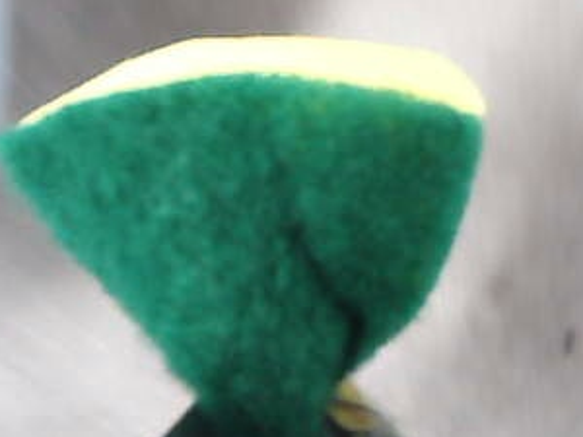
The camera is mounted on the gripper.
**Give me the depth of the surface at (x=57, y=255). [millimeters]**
266 mm.

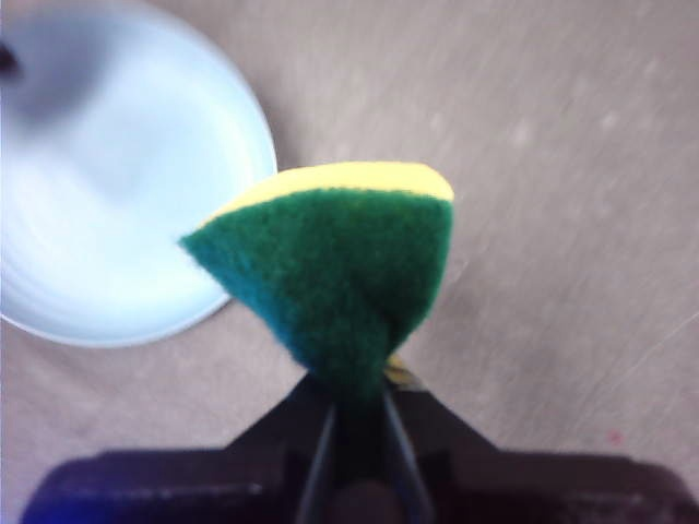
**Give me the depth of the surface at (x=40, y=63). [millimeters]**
350 mm.

